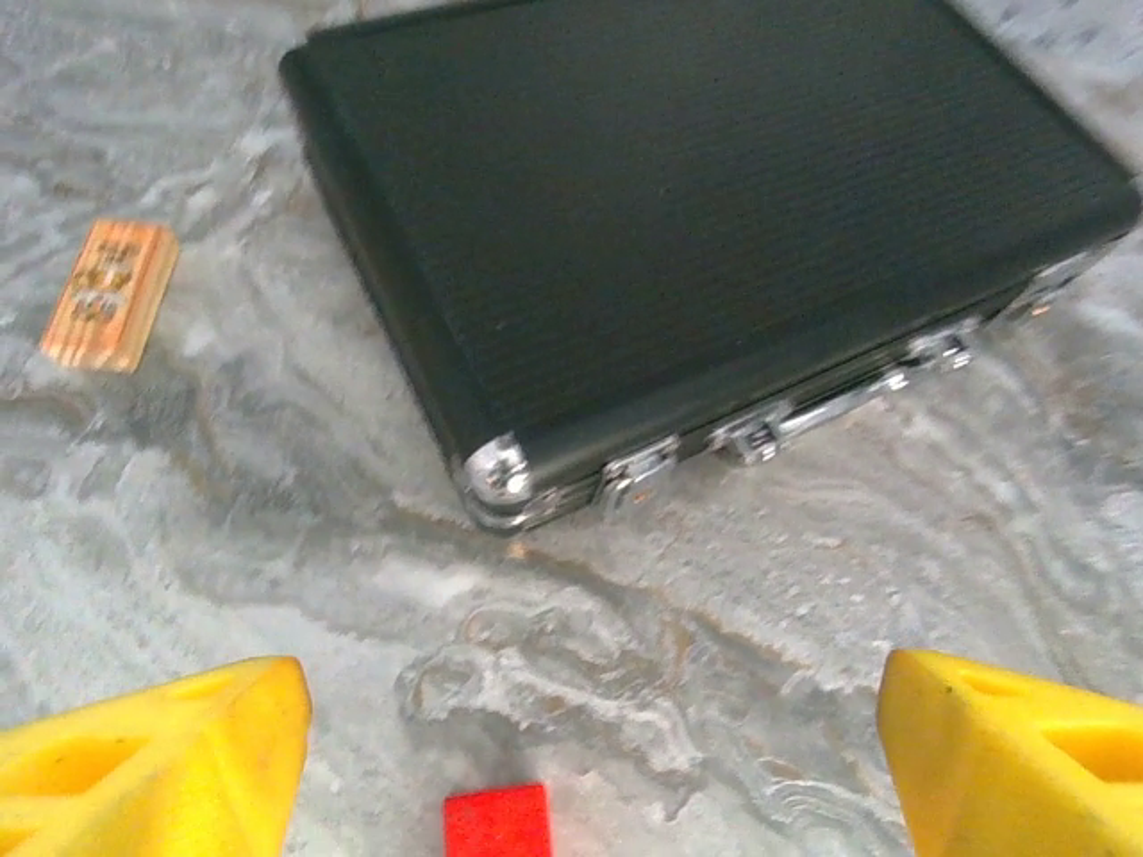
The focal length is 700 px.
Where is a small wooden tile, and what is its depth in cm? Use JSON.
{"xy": [111, 295], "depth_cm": 26.5}
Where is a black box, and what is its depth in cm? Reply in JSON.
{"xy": [715, 232], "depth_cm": 24.3}
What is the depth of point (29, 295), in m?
0.277
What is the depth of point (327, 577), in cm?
24.5
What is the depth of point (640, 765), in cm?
23.2
